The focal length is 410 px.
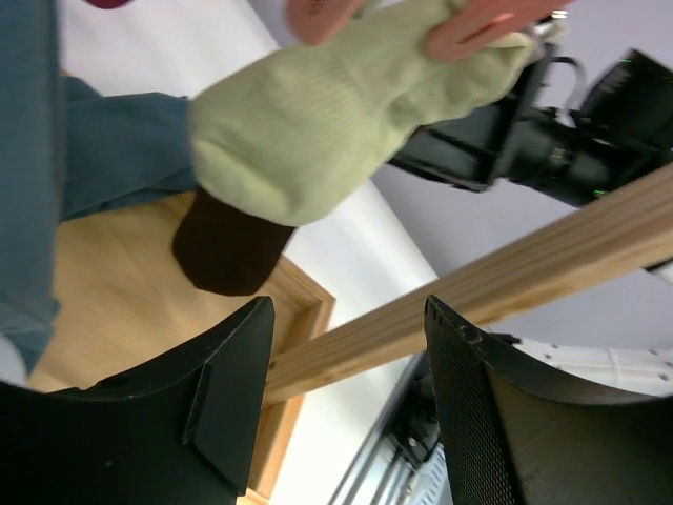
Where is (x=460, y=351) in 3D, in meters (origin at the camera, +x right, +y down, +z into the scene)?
(0.029, 0.024, 0.100)

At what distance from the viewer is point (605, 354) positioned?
0.47 metres

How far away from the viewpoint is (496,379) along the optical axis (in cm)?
7.7

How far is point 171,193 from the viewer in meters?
0.39

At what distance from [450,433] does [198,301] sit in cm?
34.2

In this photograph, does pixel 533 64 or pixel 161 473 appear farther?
pixel 533 64

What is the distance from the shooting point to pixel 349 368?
1.032ft

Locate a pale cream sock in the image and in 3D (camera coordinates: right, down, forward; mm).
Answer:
(348, 105), at (3, -59, 164)

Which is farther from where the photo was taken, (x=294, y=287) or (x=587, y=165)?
(x=294, y=287)

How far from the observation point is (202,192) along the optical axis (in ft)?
0.90

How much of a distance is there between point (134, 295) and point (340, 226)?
0.34 metres

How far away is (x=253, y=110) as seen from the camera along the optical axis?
0.16 meters

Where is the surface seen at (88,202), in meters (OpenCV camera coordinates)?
(-0.212, -0.042, 0.340)

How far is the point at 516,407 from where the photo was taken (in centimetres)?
6.6

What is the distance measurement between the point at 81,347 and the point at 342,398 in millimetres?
284

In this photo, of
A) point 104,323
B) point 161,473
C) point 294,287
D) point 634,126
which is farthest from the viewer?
point 294,287

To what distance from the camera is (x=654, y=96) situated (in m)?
0.28

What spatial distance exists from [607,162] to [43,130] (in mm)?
358
